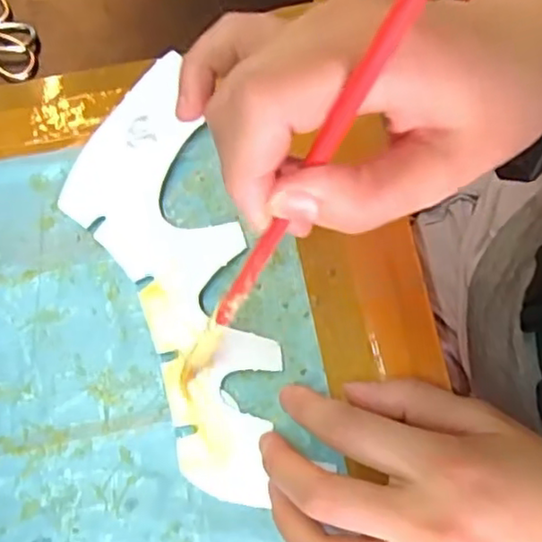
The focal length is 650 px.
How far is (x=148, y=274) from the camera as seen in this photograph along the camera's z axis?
29.6 cm

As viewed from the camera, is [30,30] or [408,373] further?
[30,30]

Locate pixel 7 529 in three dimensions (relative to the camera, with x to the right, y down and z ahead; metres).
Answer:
(-0.112, 0.109, 0.266)

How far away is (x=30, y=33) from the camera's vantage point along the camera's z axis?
1.107 ft

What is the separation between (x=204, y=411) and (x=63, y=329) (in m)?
0.076

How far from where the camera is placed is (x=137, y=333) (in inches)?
11.53

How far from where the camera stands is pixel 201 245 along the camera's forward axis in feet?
0.985

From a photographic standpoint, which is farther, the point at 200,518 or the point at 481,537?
the point at 200,518

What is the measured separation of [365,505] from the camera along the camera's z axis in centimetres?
23.1

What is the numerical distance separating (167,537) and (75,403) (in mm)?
70

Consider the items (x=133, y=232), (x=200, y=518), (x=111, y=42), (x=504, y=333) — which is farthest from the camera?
(x=504, y=333)

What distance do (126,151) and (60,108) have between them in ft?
0.143

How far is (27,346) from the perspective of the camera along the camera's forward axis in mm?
290

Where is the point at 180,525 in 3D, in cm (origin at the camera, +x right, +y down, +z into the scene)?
(-3.8, 10.7, 26.8)

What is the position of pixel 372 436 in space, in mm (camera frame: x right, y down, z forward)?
(38, 62, 242)

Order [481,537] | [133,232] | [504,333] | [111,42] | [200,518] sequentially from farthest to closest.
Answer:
1. [504,333]
2. [111,42]
3. [133,232]
4. [200,518]
5. [481,537]

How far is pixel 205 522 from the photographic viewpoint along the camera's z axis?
0.268m

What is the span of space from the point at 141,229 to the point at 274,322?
0.075 meters

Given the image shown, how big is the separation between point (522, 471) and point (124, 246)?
0.192 metres

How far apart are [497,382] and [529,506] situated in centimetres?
16.4

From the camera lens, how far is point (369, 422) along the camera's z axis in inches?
9.69

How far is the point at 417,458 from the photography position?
0.237m

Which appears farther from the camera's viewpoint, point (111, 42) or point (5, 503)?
point (111, 42)
